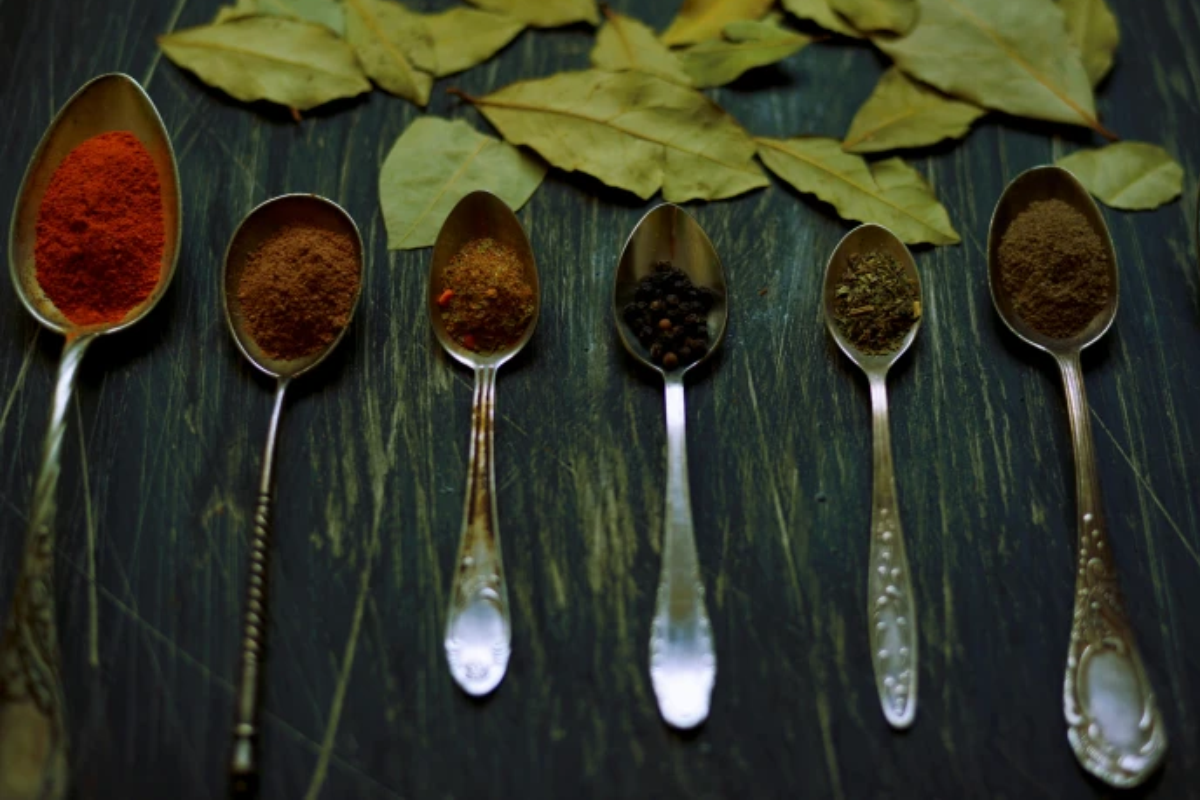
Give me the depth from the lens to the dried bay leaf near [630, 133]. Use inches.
Its depth is about 13.5 in.
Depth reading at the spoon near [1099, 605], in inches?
11.4 in or so.
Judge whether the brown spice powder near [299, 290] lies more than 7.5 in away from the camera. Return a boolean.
True
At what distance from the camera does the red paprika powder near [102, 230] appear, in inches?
Roughly 12.5 in from the viewpoint.
